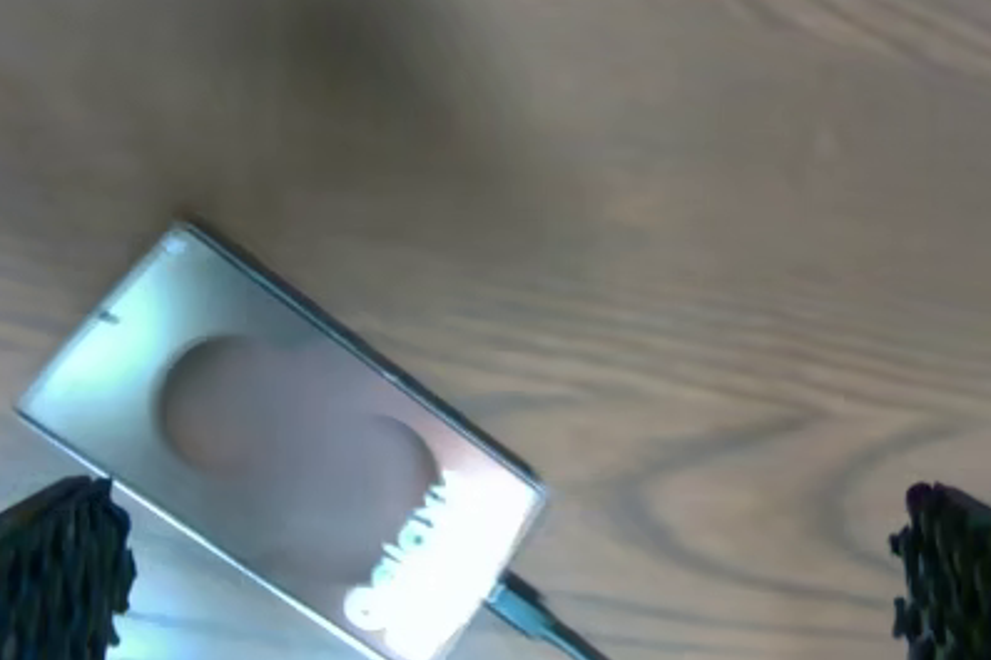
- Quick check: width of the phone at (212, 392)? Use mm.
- It measures about 84 millimeters.
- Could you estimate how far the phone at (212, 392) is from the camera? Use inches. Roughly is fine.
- Close to 11 inches.
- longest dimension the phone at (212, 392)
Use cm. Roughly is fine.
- Around 17 centimeters long.
